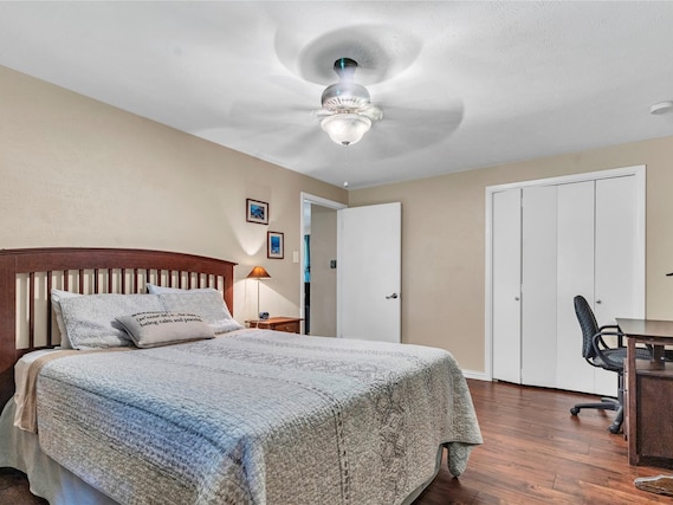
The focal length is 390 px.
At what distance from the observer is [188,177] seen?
3.36 m

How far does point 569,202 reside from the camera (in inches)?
152

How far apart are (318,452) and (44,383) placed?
149cm

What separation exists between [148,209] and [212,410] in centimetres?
227

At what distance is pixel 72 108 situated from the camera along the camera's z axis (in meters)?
2.61

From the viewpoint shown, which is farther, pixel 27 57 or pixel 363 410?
pixel 27 57

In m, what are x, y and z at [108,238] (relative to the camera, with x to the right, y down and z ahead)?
(-1.64, -0.10, 2.77)

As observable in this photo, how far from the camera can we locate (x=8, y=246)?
2.29 meters

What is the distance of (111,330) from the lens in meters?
2.35

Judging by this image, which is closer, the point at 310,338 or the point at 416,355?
the point at 416,355

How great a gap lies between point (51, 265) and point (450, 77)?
2.74m

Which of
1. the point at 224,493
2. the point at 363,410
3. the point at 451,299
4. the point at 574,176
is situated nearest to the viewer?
the point at 224,493

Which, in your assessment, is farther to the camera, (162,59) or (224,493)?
(162,59)

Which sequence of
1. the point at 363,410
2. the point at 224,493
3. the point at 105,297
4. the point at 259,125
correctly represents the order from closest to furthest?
the point at 224,493
the point at 363,410
the point at 105,297
the point at 259,125

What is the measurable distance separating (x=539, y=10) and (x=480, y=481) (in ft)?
7.93

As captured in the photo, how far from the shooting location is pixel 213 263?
11.4 feet

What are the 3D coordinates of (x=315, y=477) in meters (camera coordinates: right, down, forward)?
(-0.07, 0.73, 1.25)

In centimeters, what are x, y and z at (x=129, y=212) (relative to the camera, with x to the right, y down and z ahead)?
(-156, -30, 291)

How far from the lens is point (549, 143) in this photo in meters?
3.58

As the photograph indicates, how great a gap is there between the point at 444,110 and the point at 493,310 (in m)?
2.40

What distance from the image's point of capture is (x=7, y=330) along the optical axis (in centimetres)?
224

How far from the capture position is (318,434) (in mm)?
1280

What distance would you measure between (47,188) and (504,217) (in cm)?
410
